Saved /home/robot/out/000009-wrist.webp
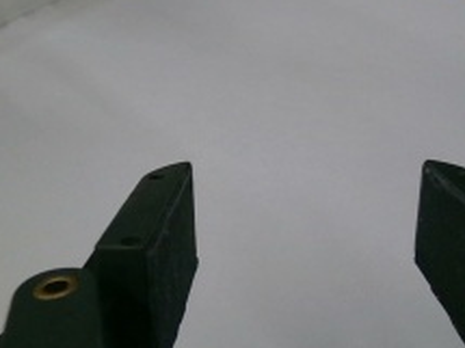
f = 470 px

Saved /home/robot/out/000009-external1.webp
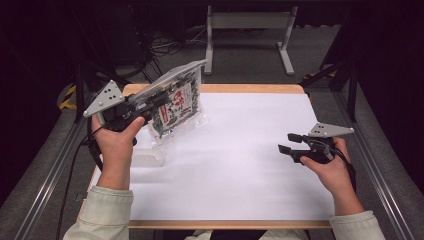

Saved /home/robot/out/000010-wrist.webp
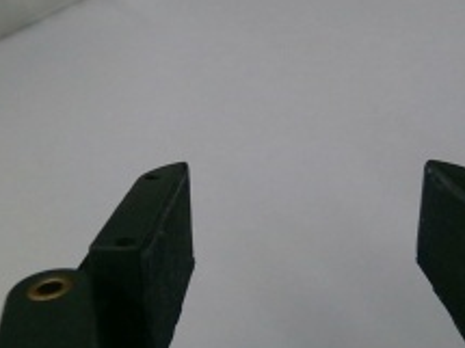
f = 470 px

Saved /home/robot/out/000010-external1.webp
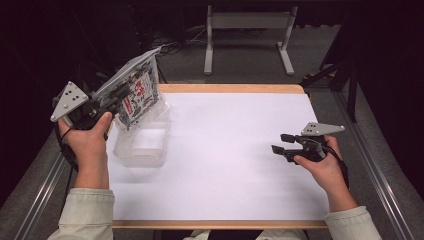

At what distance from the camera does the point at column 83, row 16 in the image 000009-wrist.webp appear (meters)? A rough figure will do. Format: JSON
{"result_m": 0.39}
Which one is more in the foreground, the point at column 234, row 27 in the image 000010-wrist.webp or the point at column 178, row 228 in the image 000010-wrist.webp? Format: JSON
{"result": "point at column 178, row 228 in the image 000010-wrist.webp"}
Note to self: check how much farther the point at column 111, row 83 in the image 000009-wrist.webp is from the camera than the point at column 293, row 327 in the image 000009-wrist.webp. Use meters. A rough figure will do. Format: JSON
{"result_m": 0.12}
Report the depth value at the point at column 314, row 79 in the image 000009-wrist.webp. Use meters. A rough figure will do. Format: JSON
{"result_m": 0.32}
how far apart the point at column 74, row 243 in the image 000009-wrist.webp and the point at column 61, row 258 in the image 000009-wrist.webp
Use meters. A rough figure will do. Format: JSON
{"result_m": 0.01}
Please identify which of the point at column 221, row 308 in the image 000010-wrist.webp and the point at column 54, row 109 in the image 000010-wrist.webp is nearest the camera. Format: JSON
{"result": "point at column 221, row 308 in the image 000010-wrist.webp"}
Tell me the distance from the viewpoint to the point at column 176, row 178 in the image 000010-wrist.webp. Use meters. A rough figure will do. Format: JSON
{"result_m": 0.10}
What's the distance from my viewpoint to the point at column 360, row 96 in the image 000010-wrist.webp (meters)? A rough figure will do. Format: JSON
{"result_m": 0.29}
